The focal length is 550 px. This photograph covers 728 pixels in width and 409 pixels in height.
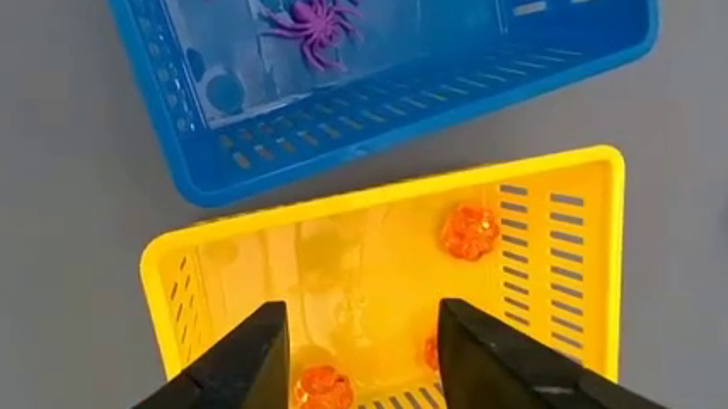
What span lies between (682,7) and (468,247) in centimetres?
13.9

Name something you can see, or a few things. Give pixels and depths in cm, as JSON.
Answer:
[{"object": "yellow tray", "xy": [379, 328], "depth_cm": 22.8}, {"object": "blue tray", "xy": [362, 55], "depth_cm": 20.4}]

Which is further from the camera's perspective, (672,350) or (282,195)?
(672,350)

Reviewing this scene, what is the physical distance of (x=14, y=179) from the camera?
0.17 m

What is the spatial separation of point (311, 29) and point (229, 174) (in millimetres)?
70

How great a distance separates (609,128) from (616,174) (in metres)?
0.08

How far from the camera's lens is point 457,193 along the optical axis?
22.8 cm

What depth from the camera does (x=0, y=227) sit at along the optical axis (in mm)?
171

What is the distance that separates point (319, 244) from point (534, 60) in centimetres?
9.8

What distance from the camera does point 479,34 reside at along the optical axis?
0.22 metres

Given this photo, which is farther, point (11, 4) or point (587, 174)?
point (587, 174)

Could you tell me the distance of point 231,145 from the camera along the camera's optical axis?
0.566 feet

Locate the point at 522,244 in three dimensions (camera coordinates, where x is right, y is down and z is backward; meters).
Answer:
(0.063, 0.016, -0.228)

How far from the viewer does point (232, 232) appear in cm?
14.4

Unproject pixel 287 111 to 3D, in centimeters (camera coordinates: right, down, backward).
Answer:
(-2.7, -3.2, -19.4)

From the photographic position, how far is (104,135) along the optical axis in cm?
17.8

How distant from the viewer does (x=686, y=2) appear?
0.835 feet

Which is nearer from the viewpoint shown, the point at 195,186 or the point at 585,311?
the point at 195,186
